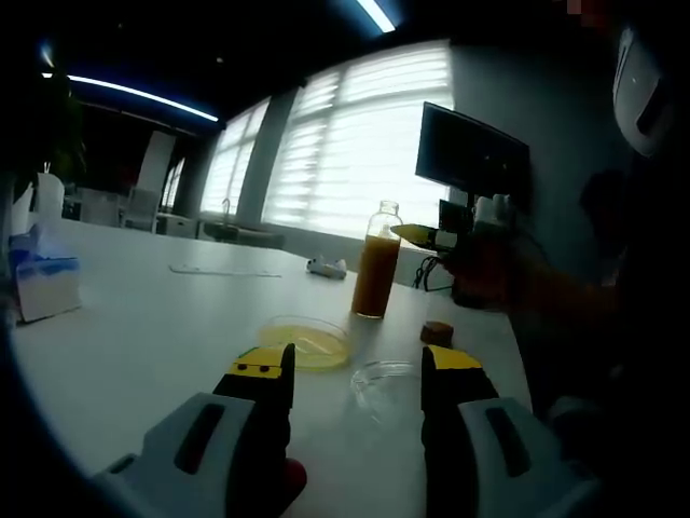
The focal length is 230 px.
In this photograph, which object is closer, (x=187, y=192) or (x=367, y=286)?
(x=367, y=286)

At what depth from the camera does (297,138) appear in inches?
88.12

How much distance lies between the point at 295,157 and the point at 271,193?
19.56 inches

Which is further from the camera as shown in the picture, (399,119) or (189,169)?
(189,169)

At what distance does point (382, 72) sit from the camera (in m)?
1.63

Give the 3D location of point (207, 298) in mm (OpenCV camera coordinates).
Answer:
(-235, 74, 314)

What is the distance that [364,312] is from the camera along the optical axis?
410 mm

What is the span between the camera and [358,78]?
180.1 cm

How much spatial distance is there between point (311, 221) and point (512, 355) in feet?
6.02

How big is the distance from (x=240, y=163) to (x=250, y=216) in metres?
1.07

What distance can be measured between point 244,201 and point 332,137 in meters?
1.52

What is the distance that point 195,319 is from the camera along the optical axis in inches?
9.31

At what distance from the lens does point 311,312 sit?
0.37 m

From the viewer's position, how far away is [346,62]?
1.93 m

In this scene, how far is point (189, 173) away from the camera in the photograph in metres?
4.02

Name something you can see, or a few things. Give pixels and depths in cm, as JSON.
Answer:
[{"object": "lid", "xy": [387, 384], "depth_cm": 19.7}, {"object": "filled dish", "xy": [304, 341], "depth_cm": 24.9}]

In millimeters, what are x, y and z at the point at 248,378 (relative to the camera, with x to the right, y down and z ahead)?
(-42, 51, 77)

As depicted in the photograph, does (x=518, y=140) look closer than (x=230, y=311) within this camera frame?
No
